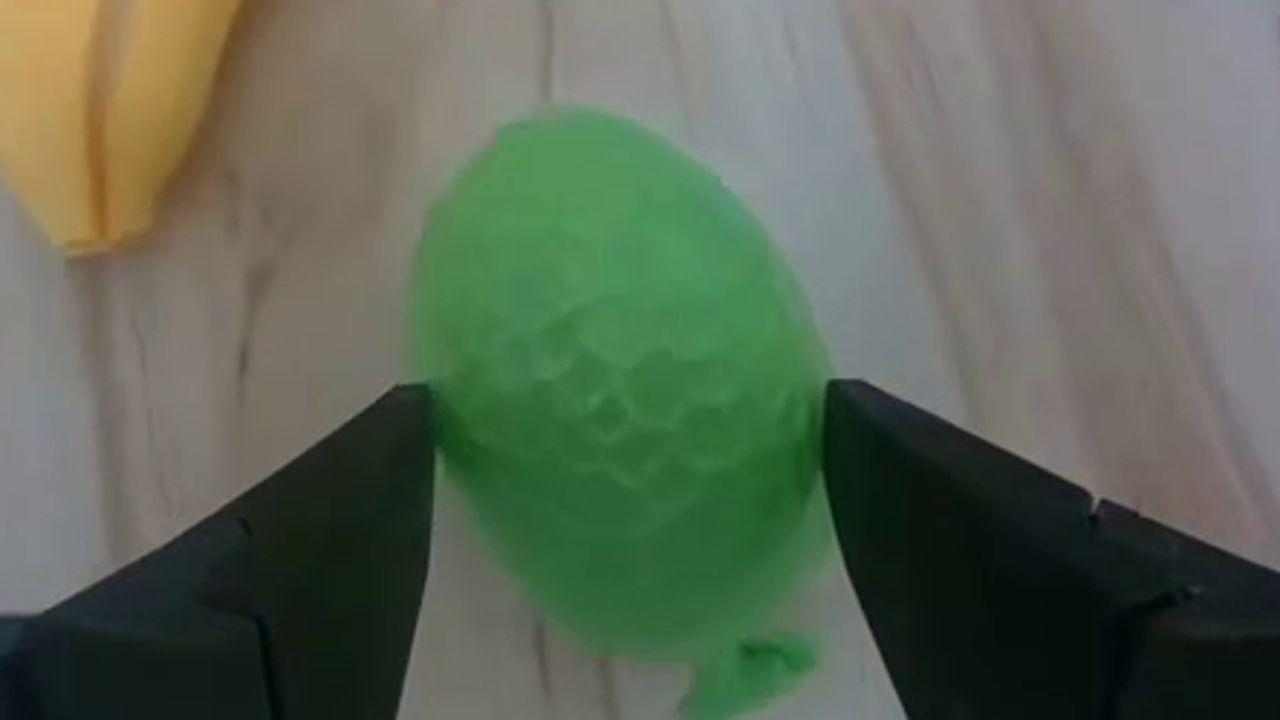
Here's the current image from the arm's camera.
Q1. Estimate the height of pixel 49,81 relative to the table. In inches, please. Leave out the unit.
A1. 1.1

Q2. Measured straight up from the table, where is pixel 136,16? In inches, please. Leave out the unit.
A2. 1.1

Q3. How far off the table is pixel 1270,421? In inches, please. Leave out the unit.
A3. 0.0

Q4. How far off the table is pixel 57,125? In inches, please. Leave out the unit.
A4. 1.1

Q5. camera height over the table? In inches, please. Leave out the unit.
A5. 5.7

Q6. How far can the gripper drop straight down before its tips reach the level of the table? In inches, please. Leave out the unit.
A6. 1.4

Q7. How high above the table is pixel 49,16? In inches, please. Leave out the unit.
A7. 1.2

